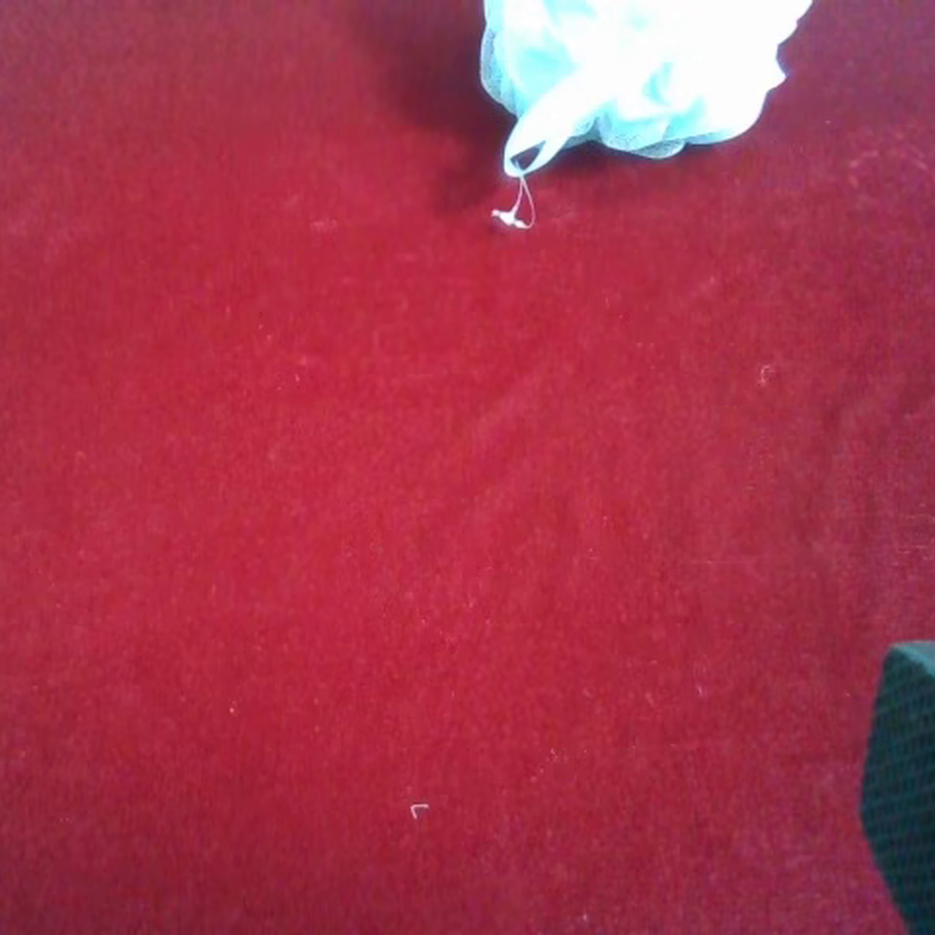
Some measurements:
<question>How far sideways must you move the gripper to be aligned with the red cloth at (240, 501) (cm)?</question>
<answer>Left: 3.6 centimetres.</answer>
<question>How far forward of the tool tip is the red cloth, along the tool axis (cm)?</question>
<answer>27.9 centimetres.</answer>
